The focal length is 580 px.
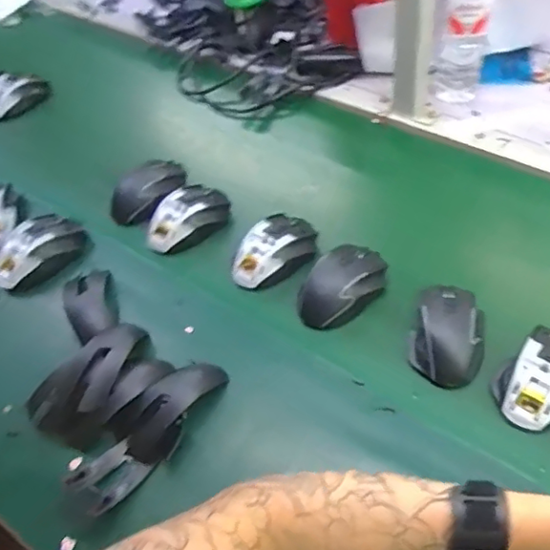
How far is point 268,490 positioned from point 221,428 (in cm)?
19.0

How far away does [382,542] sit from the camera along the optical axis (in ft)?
1.227

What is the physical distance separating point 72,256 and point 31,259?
4.9 centimetres

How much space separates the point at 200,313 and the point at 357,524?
1.237 ft

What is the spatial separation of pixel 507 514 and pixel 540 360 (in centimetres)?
21.4

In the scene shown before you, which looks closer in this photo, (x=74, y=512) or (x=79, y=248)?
(x=74, y=512)

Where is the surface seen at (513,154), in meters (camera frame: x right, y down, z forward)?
(0.324, -0.164, 0.775)

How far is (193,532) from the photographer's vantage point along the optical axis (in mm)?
347

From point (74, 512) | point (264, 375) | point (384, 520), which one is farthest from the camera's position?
point (264, 375)

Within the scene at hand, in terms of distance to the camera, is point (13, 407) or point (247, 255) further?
point (247, 255)

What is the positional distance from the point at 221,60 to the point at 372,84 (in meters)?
0.268

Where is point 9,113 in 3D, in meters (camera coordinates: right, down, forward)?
(-0.456, -0.277, 1.038)

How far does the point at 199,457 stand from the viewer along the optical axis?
1.779ft

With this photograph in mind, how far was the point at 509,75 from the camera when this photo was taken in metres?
0.923

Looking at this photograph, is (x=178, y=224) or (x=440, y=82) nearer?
(x=178, y=224)

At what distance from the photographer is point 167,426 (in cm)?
54.9

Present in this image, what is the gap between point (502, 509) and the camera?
36.0 centimetres

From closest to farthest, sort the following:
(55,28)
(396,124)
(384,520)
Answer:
(384,520) < (396,124) < (55,28)

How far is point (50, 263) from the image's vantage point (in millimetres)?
732

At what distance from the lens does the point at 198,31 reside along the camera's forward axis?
110.9 centimetres

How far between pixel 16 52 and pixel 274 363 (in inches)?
40.22

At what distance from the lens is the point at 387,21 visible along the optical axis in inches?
33.31

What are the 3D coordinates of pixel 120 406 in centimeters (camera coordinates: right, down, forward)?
(-15.0, 12.9, 56.9)
